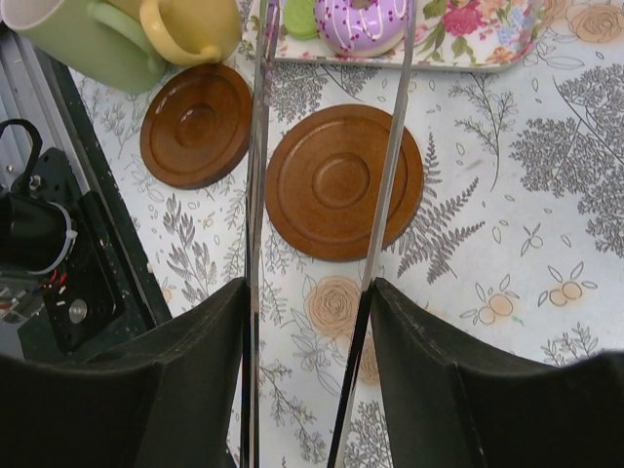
Turn the picture a quarter turn clockwise: would the yellow cup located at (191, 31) be above or below the purple donut?
Answer: above
Dragging the yellow cup to the left in the image: toward the centre or away from the centre?
Answer: away from the centre
